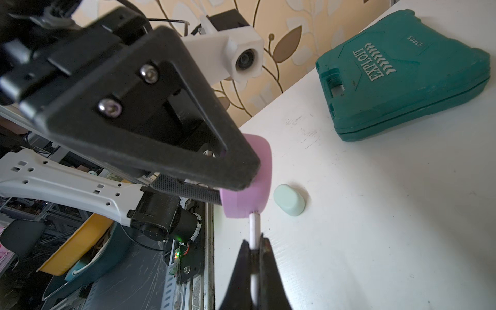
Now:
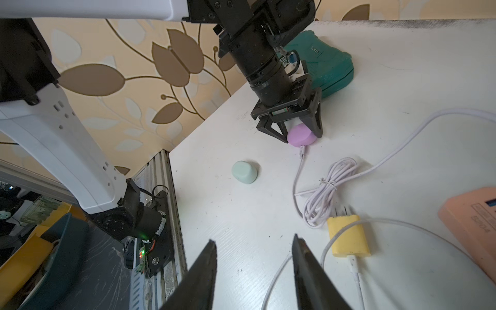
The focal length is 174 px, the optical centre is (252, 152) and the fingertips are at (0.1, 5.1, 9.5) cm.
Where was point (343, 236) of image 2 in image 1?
out of view
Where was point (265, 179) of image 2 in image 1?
[313, 215]
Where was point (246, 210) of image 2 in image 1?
[286, 252]
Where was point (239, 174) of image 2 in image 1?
[282, 204]
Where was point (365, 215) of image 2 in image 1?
out of view
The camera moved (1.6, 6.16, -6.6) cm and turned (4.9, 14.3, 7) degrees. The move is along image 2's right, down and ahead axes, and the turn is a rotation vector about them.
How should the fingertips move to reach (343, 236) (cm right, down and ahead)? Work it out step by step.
Match in image 1: out of view, so can't triangulate
Depth by eye ≈ 22.1 cm
Right of the camera ≈ 11.6 cm
Down from the camera ≈ 10.0 cm
From the fingertips = (right, down, depth) − fingertips = (11.6, 10.0, 22.1) − (0.1, 5.1, 9.5) = (11.5, 4.9, 12.6) cm
Between the fingers? no
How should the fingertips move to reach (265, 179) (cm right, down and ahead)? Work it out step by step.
Match in image 1: (313, 215)
Lens distortion: small
Corrected for the turn = (313, 215) rotated by (-4.9, -14.3, -7) degrees = (276, 223)
Disparity in y = 223 − 179 = 44 px
Pixels from centre = 223 − 152 = 71 px
Depth = (focal length × move down − pixels from centre × move ahead) / disparity = (174 × 6.16 − 71 × (-6.6)) / 44 = (1071.84 − (-468.6)) / 44 = 1540.44 / 44 = 35.0 cm
Right of the camera ≈ 2.6 cm
Down from the camera ≈ 5.1 cm
From the fingertips = (right, down, depth) − fingertips = (2.6, 5.1, 35.0) − (0.1, 5.1, 9.5) = (2.5, 0.0, 25.5) cm
Between the fingers? no
